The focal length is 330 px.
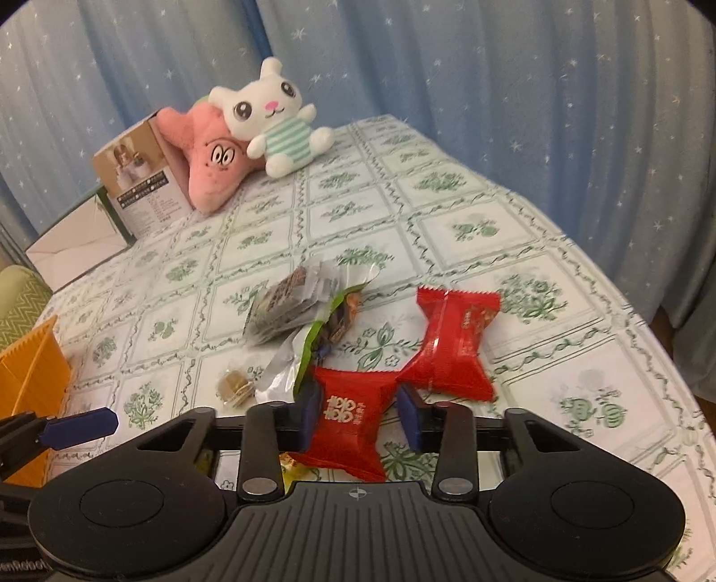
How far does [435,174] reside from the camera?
0.338 meters

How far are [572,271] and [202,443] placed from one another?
244 millimetres

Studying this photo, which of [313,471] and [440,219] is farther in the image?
[440,219]

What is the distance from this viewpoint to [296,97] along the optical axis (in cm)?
41.6

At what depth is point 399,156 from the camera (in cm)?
39.8

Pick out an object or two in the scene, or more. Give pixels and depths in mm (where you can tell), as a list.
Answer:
- orange tray [31, 367]
- silver-green wrapper [308, 353]: 168 mm

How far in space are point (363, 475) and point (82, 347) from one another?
1.333 ft

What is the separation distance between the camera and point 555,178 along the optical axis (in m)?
0.656

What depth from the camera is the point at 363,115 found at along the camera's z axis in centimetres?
59.4

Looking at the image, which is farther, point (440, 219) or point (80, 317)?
point (80, 317)

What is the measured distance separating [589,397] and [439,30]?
695 millimetres

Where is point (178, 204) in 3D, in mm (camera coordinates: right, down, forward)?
(-297, -176, 484)

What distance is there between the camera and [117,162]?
1.333ft

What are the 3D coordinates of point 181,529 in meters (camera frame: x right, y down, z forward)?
(-0.029, 0.036, 0.041)

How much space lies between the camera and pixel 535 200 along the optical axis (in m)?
0.704

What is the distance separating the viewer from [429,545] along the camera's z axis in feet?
0.139

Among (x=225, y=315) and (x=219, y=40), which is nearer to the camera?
(x=225, y=315)

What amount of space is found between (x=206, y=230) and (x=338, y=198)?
193 mm
